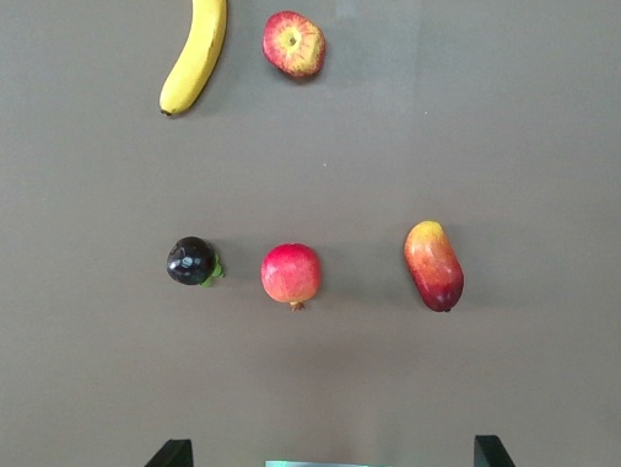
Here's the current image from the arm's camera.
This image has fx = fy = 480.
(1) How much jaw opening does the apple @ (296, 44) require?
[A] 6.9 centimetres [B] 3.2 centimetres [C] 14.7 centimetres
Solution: [A]
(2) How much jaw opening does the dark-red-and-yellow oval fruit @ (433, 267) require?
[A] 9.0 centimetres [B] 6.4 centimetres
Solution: [B]
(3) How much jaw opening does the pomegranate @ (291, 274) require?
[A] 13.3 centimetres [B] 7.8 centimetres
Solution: [B]
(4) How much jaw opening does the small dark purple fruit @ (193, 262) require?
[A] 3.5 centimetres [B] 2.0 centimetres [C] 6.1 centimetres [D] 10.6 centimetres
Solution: [C]
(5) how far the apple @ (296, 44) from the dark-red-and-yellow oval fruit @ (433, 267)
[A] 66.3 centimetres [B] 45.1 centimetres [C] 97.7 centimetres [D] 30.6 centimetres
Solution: [D]
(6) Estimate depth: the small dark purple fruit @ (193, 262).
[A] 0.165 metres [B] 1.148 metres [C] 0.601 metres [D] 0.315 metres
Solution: [C]
